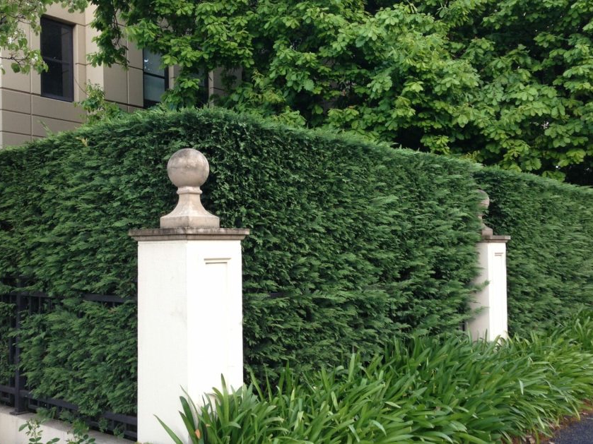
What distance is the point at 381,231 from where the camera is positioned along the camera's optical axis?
5369 millimetres

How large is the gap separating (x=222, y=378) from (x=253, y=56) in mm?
7182

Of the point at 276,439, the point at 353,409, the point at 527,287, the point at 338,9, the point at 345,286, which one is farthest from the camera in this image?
the point at 338,9

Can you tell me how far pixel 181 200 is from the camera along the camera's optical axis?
3823mm

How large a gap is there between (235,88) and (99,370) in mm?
6678

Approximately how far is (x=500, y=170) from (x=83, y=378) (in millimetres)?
5533

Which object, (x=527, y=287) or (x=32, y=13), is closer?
(x=32, y=13)

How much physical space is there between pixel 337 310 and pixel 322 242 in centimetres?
57

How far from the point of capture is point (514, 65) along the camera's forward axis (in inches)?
423

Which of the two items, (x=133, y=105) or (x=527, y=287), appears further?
(x=133, y=105)

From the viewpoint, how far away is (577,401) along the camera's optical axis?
6.01 m

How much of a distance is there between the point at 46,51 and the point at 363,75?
22.4ft

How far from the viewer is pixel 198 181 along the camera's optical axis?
12.5ft

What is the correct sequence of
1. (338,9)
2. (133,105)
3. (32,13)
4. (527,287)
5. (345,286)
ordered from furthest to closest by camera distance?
(133,105) > (338,9) > (527,287) > (32,13) > (345,286)

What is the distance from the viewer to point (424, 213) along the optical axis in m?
6.00

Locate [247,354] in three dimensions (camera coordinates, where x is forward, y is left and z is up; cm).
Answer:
(430, 35, -93)

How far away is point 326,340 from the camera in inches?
187

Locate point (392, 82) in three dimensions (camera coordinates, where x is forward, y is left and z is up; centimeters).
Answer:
(898, -141, 205)

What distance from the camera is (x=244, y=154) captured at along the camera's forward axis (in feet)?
14.0

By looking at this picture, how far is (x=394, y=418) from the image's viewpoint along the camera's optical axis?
417cm

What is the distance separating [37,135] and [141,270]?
30.2 feet

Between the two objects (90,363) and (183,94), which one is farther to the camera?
(183,94)

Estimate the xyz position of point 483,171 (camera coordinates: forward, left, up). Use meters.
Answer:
(7.40, -2.24, 0.60)
